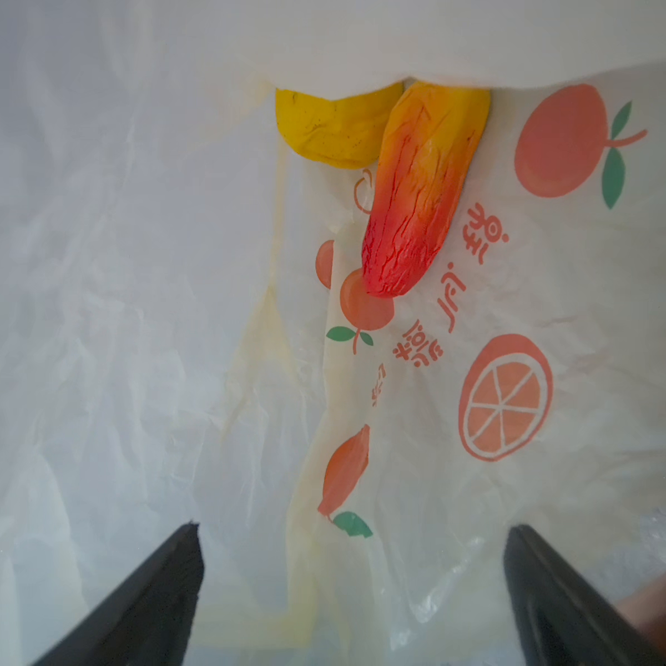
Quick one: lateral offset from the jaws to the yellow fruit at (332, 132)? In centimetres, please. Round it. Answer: Looks like 2 cm to the left.
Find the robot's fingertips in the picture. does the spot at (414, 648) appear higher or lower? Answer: In the picture, the spot at (414, 648) appears lower than the robot's fingertips.
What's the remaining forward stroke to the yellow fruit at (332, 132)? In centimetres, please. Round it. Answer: Estimated 19 cm.
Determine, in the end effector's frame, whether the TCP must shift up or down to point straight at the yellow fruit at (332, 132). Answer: Go up.
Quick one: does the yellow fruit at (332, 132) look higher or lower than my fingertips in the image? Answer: In the image, the yellow fruit at (332, 132) appears higher than the fingertips.
